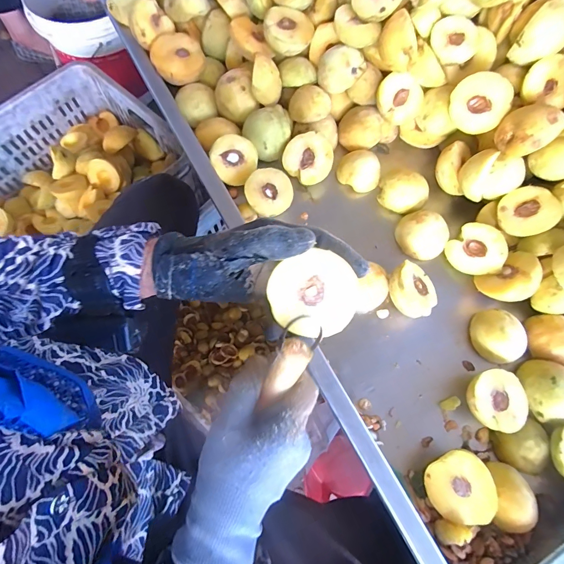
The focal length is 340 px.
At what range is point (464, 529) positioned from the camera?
0.331 m

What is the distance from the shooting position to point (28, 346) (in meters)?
0.384

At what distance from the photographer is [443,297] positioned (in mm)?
449

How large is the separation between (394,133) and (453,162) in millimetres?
108

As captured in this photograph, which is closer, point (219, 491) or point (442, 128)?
point (219, 491)

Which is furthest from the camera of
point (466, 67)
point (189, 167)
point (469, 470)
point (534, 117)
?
point (189, 167)

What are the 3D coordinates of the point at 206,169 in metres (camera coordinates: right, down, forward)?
(-0.100, -0.149, 0.458)

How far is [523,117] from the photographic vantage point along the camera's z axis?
1.315ft

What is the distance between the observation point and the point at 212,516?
0.719 ft

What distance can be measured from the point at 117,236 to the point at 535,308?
48.0 centimetres

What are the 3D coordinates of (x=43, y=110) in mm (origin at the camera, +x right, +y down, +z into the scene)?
(-507, -364, 735)

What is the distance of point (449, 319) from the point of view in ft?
1.440

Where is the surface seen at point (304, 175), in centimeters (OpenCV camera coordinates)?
(3.1, -14.8, 47.5)

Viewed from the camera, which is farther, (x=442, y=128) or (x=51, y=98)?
(x=51, y=98)

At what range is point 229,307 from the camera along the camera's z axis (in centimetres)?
80.1

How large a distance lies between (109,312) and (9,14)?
3.843 feet

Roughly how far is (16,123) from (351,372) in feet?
2.686

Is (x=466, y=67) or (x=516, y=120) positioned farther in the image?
(x=466, y=67)

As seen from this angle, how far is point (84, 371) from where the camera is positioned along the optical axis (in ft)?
1.234

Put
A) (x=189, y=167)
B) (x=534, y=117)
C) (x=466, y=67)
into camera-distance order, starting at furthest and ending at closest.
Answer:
(x=189, y=167) → (x=466, y=67) → (x=534, y=117)

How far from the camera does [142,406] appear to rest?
0.404m

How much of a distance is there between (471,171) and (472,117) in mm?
72

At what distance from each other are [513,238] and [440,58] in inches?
9.98
